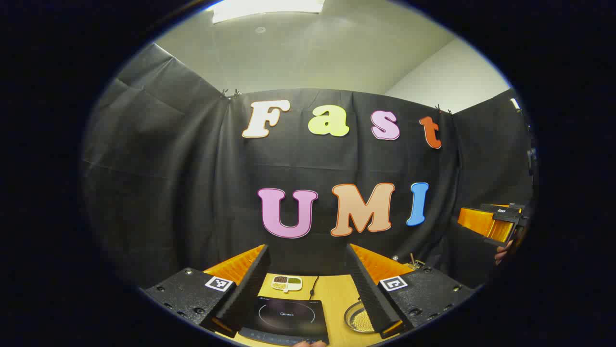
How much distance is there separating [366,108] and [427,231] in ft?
3.18

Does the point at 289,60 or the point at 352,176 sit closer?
the point at 352,176

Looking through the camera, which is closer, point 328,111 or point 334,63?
point 328,111

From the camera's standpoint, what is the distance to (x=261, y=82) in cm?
192.4

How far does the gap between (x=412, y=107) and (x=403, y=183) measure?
62.6 centimetres

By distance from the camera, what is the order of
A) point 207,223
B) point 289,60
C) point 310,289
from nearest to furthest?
point 310,289
point 207,223
point 289,60

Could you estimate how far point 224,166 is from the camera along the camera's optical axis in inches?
31.31

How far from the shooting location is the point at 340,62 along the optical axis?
151.0cm

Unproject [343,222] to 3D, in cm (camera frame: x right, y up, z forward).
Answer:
(17.6, -26.3, 71.5)

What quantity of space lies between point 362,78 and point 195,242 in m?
2.73

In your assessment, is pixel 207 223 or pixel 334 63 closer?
pixel 207 223

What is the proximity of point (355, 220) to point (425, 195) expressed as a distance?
0.46 meters

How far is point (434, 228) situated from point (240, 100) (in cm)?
167.5

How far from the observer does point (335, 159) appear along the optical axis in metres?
0.78

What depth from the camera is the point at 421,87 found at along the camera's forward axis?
3.702ft

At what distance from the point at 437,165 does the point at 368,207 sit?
22.24 inches

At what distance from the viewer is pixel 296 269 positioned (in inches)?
27.94

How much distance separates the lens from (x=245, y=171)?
79.4 centimetres

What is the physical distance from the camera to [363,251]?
5.08 inches

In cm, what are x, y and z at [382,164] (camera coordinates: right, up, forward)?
(39.5, 7.1, 74.6)

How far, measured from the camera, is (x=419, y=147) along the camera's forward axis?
73.1 cm

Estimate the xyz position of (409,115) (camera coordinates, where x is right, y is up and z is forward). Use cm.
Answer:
(66.3, 44.5, 77.3)

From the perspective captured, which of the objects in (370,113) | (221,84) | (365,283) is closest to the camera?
(365,283)
